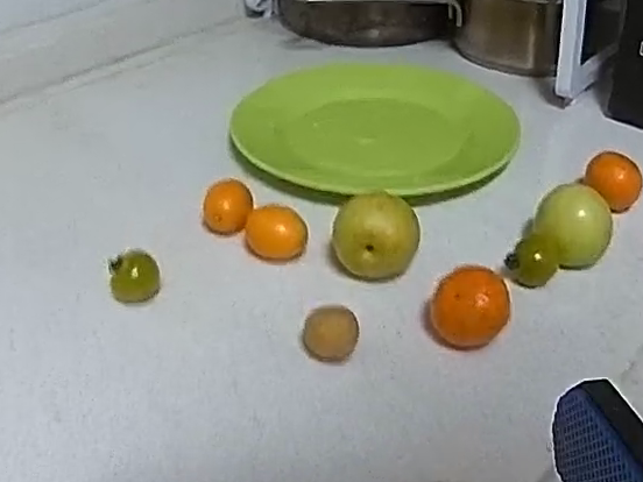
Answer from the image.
Prompt: Does nudging the green apple on its left side, as the camera sees it, move it closer or farther, relative to the yellow-green pear?
Response: Farther

Prompt: If someone meant to list the green apple and the yellow-green pear from left to right but mistakenly went right to left, which would they name first, the green apple or the yellow-green pear?
Response: The green apple

